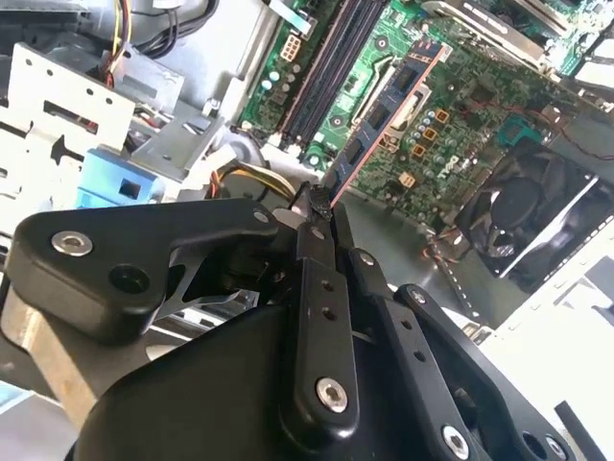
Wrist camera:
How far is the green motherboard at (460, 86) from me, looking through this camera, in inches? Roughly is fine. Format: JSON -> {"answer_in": 13}
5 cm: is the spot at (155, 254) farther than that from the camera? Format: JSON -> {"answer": true}
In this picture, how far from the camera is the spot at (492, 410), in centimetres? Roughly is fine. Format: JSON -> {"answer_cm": 8}
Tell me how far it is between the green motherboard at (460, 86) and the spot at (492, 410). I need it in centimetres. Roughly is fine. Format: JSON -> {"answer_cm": 32}
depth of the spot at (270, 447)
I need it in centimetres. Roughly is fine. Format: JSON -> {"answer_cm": 6}
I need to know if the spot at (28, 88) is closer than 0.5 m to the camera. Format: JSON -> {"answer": true}
